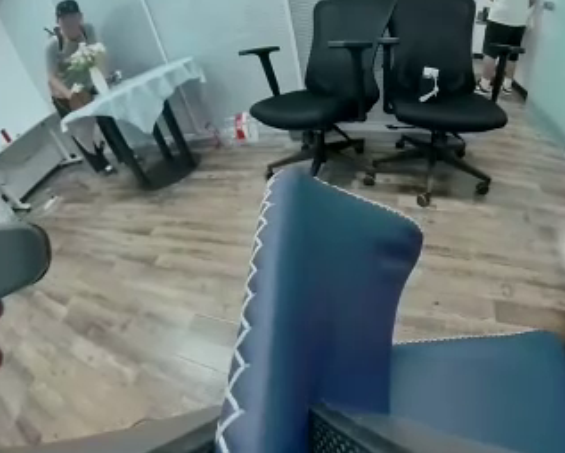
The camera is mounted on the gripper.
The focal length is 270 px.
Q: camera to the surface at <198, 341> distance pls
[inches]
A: Close to 39.2 inches.
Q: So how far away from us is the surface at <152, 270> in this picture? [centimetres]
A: Roughly 136.4 centimetres.
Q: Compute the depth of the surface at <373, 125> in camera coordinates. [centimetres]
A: 178.9 centimetres or so.
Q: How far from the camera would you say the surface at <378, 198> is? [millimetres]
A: Around 1388 millimetres.
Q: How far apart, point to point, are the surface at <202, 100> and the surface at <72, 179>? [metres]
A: 2.077 metres or so.
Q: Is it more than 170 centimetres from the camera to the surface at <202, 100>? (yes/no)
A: Yes.
